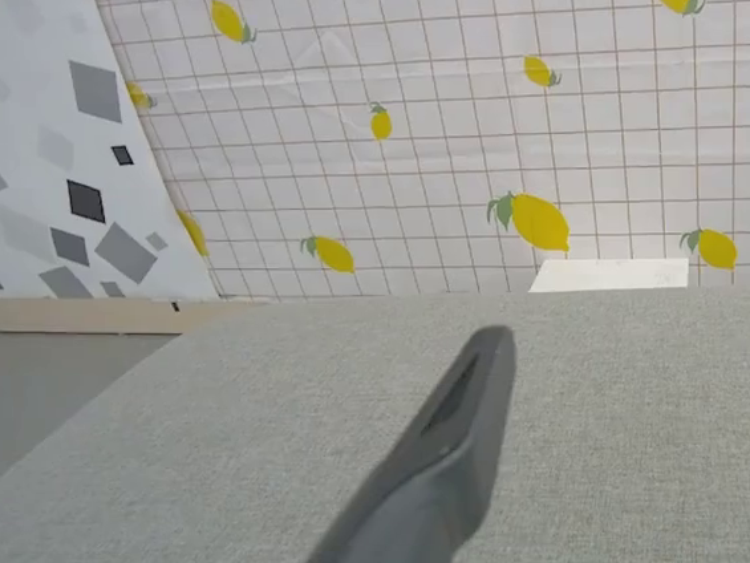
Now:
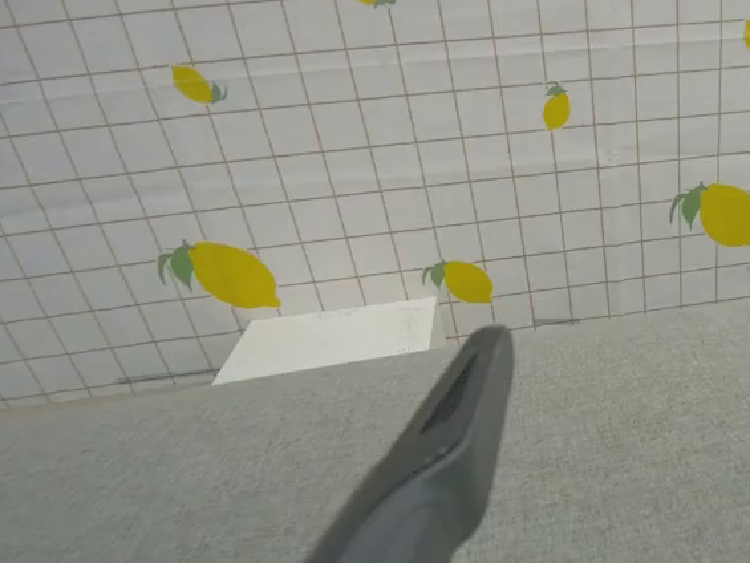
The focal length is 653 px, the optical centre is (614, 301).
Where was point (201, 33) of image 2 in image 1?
[550, 32]
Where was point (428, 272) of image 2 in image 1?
[685, 237]
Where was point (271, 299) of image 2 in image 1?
[562, 244]
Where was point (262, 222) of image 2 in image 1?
[567, 183]
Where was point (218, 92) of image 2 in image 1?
[554, 78]
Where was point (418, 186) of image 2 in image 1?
[691, 164]
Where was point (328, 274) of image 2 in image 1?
[608, 229]
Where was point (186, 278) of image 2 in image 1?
[505, 220]
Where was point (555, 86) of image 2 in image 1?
out of view
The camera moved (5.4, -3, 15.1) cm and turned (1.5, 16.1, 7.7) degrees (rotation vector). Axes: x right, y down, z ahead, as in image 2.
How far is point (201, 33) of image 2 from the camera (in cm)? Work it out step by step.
Match in image 1: (550, 32)
Lens distortion: too large to triangulate
Depth ≈ 64.0 cm
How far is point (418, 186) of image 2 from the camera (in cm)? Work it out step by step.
Match in image 1: (691, 164)
Lens distortion: small
Without the rotation = (691, 164) rotated by (-1.5, -16.1, -7.7) degrees = (489, 184)
Disparity in x = 489 - 418 = 71 px
Pixels from centre = 489 - 614 = -125 px
Depth = (focal length × move right - pixels from centre × move ahead) / disparity = (653 × 5.4 - (-125) × 15.1) / 71 = (3526.2 - (-1887.5)) / 71 = 5413.7 / 71 = 76.2 cm
